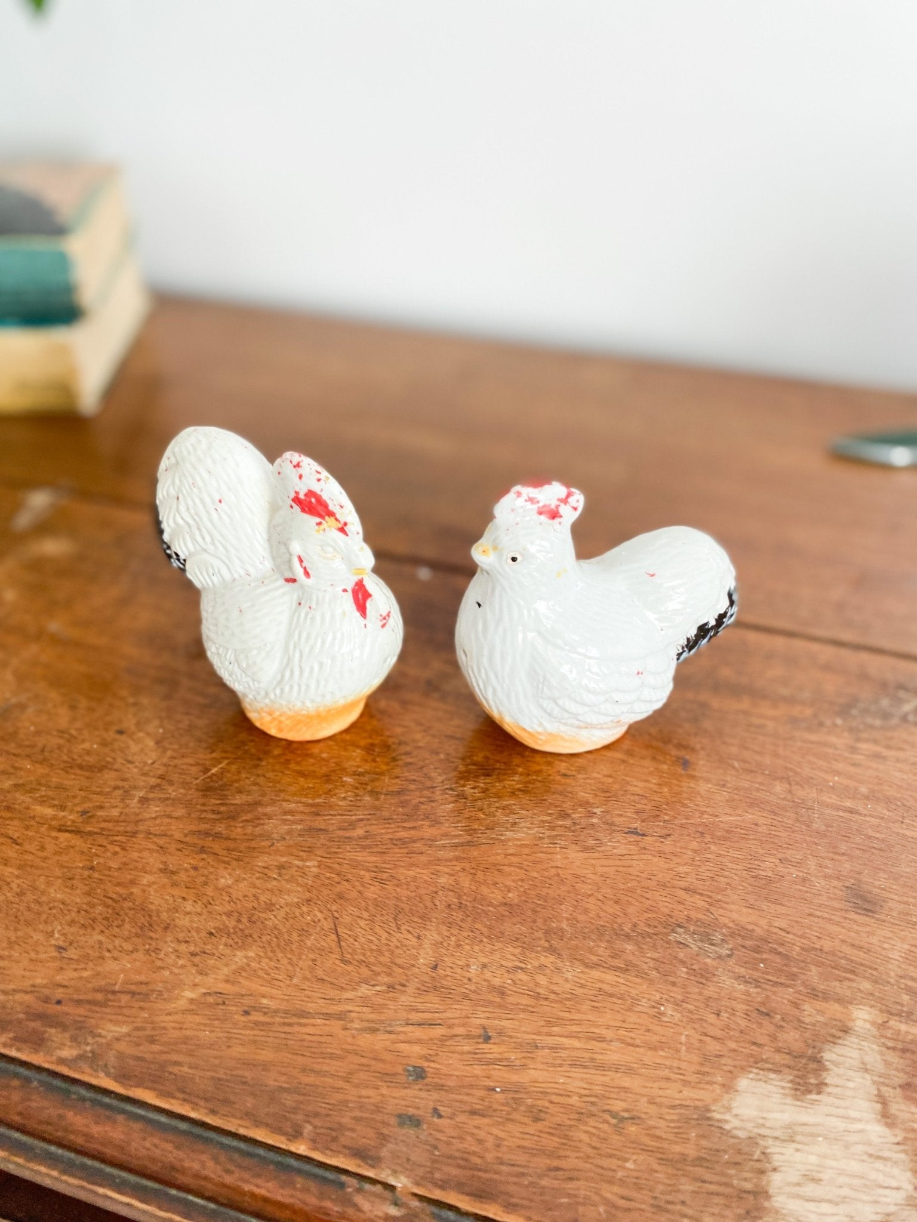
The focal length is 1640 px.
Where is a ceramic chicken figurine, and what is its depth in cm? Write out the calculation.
Location: (279, 582)
Edges: (198, 428), (350, 721)
Size in the image = √((350 − 198)² + (721 − 428)²) = 330 px
Physical size ≈ 7.6 cm
Depth = focal length × physical size / size in the image = 1640 × 7.6 / 330 = 37.8 cm
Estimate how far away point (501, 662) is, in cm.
37.4
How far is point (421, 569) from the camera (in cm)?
45.8
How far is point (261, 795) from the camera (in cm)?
38.8
